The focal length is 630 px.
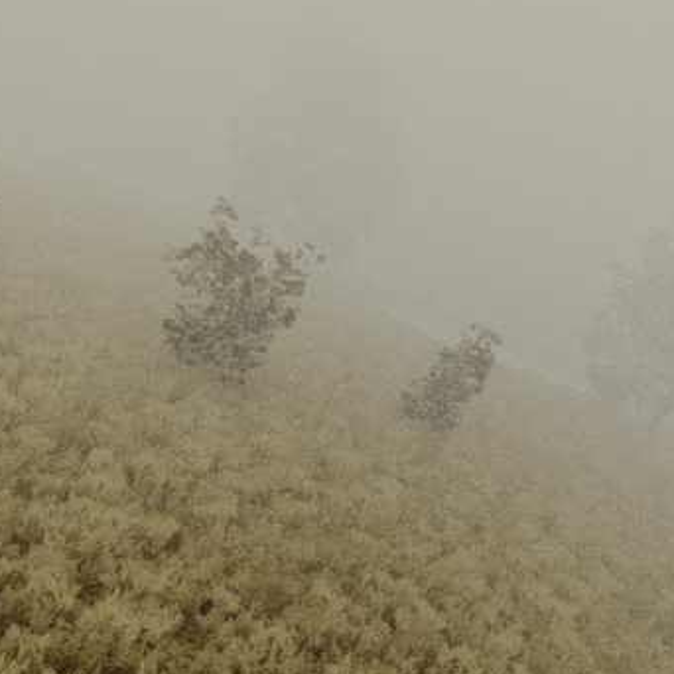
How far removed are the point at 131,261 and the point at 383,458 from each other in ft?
49.1

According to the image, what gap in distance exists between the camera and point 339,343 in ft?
81.7

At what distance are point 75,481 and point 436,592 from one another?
533cm

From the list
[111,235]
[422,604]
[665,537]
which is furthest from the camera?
[111,235]

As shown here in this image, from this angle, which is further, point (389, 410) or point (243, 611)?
point (389, 410)

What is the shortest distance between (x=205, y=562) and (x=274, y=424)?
652cm

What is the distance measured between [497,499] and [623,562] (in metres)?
2.94

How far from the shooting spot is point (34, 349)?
12113mm

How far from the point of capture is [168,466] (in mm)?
10013

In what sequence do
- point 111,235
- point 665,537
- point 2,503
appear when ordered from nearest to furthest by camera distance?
point 2,503 → point 665,537 → point 111,235

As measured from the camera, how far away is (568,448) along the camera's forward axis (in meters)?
22.4

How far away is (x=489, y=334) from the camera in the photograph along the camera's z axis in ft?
57.8

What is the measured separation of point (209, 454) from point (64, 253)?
12.7 m

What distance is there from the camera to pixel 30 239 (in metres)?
21.7

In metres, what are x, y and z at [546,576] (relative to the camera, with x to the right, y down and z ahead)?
(3.95, 4.48, 11.45)

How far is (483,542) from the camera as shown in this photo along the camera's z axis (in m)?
12.1

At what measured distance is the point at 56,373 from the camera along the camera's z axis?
40.3 ft

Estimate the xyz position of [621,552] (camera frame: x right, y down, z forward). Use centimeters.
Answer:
(607, 459, 1285)

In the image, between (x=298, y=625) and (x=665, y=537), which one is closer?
(x=298, y=625)

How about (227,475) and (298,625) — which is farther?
(227,475)
